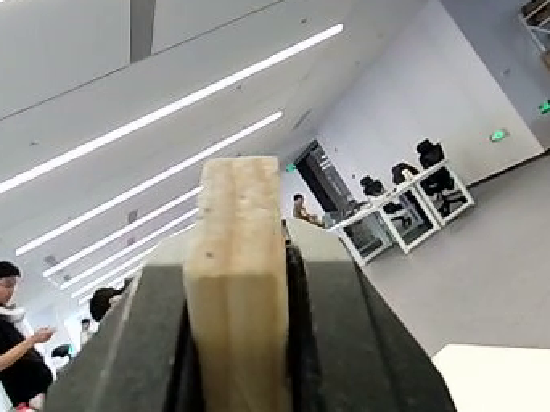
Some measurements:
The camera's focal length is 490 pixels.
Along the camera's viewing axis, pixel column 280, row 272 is 6.8 cm out.
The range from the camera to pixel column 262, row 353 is 7.0 cm.
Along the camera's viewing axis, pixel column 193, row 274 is 6.6 cm out.
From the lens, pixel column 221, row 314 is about 6.7 cm away.
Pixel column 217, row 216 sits 7.9 cm from the camera.
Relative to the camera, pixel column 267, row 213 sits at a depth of 8.0 cm.
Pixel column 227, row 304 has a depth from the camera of 6.7 cm.
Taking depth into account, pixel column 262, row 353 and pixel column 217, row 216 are 2.3 cm apart.
